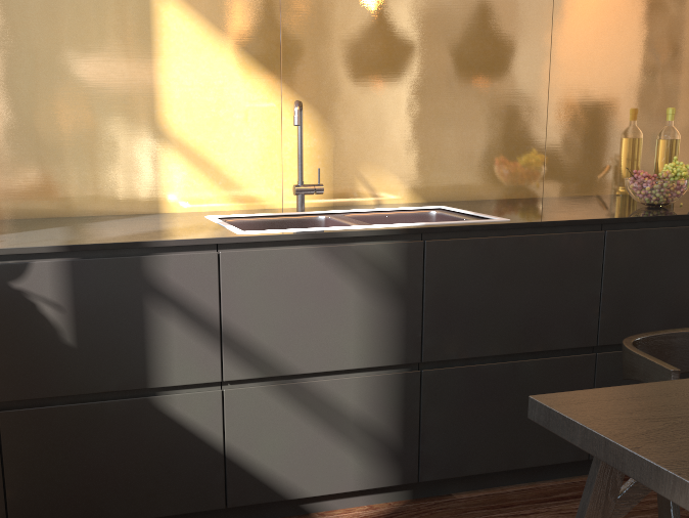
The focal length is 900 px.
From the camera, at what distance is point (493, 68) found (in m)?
3.51

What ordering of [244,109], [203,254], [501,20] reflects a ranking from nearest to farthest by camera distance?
1. [203,254]
2. [244,109]
3. [501,20]

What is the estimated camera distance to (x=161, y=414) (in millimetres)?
2534

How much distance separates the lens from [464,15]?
344 cm

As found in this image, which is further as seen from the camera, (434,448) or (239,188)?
(239,188)

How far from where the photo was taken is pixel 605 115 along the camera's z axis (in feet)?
12.2

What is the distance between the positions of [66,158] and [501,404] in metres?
1.65

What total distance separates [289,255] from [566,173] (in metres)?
1.54

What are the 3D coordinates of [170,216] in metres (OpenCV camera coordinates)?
(-0.59, -0.14, 3.05)

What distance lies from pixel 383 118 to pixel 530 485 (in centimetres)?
141

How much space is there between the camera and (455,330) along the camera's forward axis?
9.25 ft

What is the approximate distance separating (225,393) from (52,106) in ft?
3.78

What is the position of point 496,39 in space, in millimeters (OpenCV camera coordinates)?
(562, -812, 3498)

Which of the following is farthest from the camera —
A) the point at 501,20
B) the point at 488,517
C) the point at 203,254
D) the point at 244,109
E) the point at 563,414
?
the point at 501,20

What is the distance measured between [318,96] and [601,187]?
126 centimetres

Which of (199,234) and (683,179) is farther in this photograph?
(683,179)

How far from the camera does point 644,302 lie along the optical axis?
3.05 metres

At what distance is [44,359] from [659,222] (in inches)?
78.3

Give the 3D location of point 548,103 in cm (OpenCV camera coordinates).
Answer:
(78, -59, 361)

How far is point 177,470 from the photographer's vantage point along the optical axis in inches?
101

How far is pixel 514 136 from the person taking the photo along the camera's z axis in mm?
3586

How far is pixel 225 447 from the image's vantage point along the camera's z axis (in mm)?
2618
